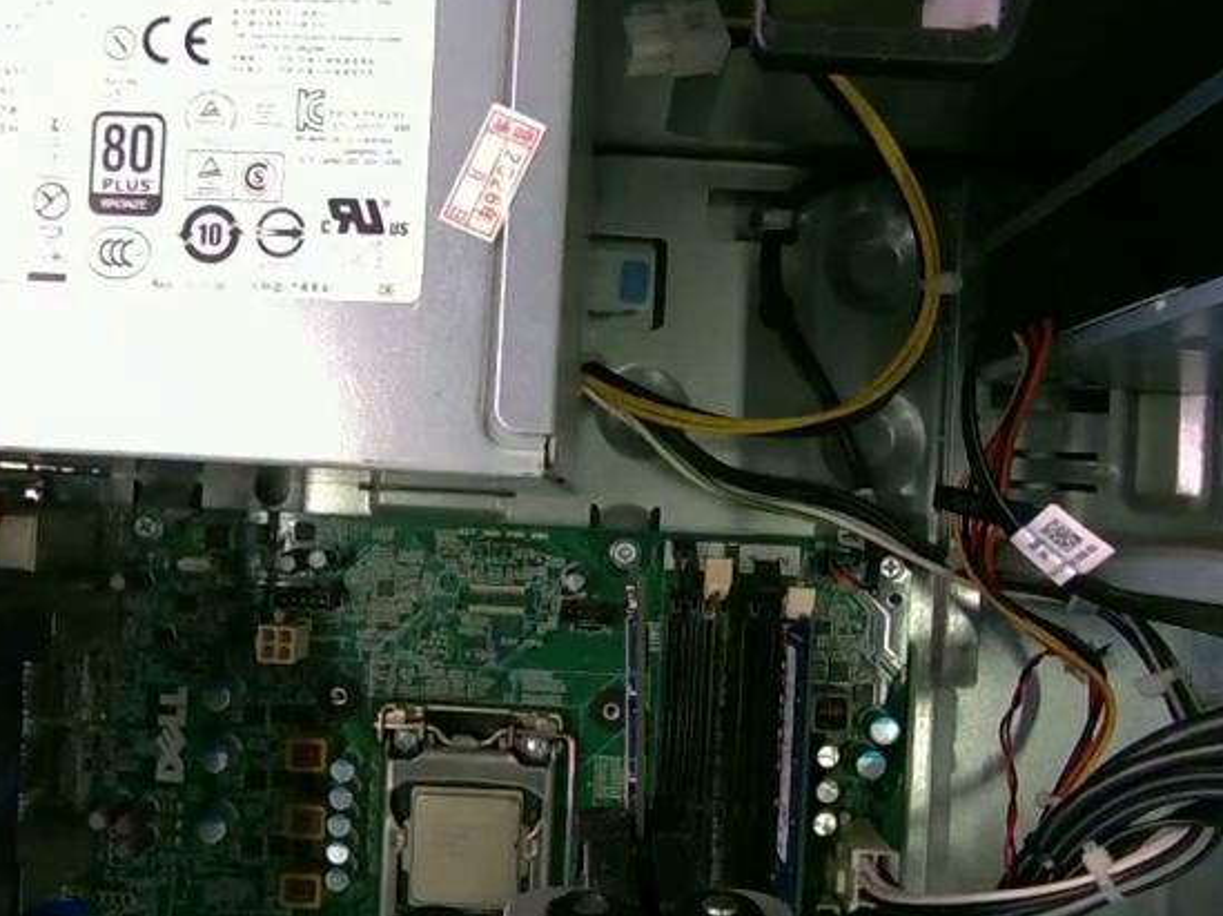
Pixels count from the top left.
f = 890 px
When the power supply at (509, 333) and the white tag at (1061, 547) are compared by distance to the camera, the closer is the power supply.
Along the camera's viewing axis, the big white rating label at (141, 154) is 10 cm out.
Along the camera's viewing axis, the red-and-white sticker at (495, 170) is 10 cm out.
